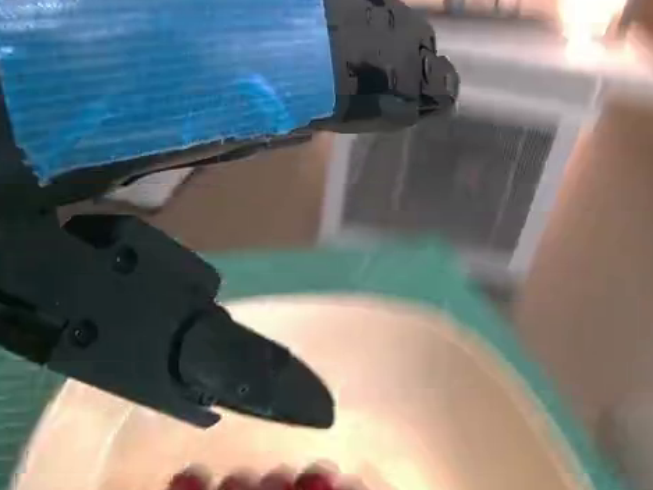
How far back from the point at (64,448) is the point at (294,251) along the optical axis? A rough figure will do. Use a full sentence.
Seen from the camera, the point at (294,251) lies further off than the point at (64,448) by about 22 centimetres.
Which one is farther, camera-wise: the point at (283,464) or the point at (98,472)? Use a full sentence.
Between the point at (283,464) and the point at (98,472), the greater distance from the camera belongs to the point at (283,464).
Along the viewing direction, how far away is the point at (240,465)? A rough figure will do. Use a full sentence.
By my estimate, the point at (240,465) is 28 centimetres from the camera.
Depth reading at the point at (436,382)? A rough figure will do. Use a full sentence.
The point at (436,382) has a depth from the camera of 29 centimetres.
